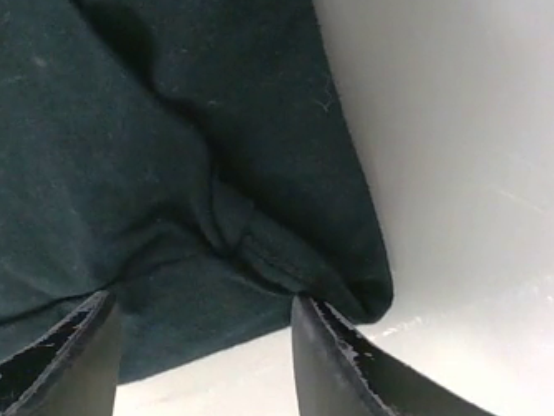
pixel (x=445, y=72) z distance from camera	12 cm
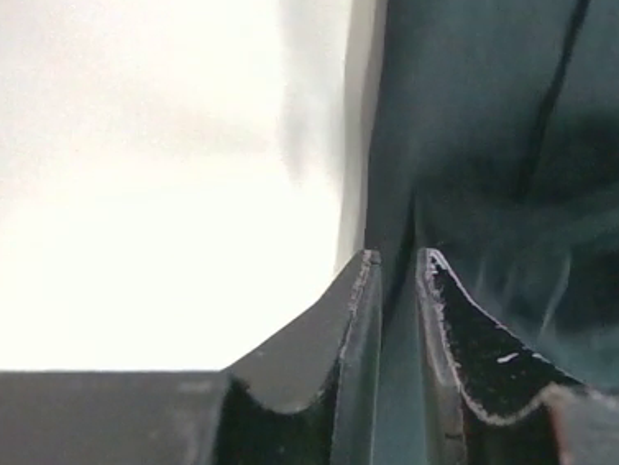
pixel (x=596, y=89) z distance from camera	21 cm
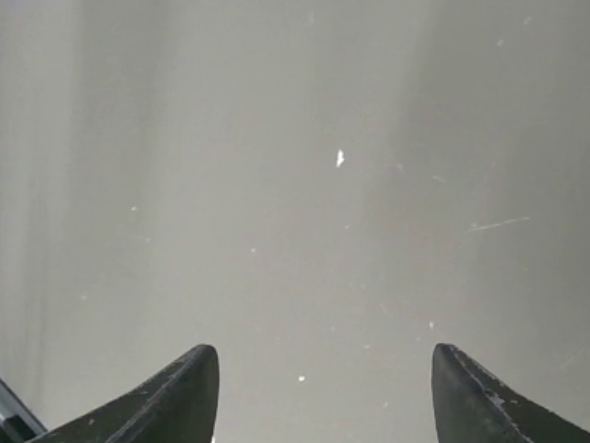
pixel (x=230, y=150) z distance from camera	29 cm
